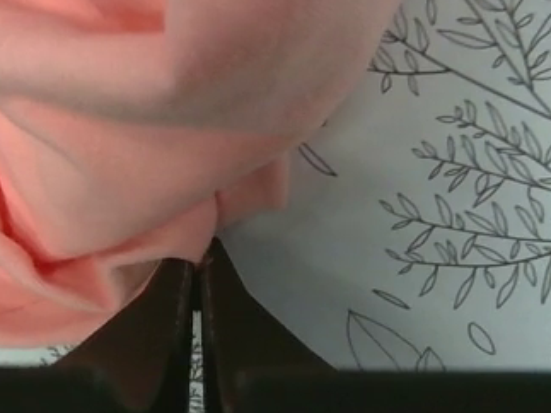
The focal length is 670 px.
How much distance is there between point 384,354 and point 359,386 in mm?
118

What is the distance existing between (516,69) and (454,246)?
0.036 metres

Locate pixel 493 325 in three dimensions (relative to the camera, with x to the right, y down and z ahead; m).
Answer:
(0.043, 0.023, 0.139)

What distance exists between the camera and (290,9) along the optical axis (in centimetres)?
9.4

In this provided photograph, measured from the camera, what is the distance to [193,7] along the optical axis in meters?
0.092

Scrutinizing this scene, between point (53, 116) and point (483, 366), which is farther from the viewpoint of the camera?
point (483, 366)

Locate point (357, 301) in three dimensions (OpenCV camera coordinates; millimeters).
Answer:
(17, 20, 147)

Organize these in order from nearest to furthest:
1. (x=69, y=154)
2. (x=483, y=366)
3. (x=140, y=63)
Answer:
(x=140, y=63)
(x=69, y=154)
(x=483, y=366)

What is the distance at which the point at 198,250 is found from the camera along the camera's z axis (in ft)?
0.446

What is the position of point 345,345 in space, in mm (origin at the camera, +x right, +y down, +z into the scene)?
(15, 30, 151)

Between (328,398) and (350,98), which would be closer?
(328,398)

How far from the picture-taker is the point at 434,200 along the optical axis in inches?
5.30

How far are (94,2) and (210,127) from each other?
2.9 cm

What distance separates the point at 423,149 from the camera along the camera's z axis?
0.132 m

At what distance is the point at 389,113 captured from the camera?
13.2cm

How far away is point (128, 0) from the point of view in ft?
0.342

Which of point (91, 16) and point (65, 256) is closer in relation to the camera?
point (91, 16)

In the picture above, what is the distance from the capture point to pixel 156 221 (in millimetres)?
126

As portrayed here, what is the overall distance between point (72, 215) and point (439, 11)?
79 millimetres

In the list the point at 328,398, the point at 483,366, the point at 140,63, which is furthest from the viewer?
the point at 483,366

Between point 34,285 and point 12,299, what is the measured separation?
17 mm

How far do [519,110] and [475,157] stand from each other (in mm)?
12

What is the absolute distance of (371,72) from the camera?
0.131 meters
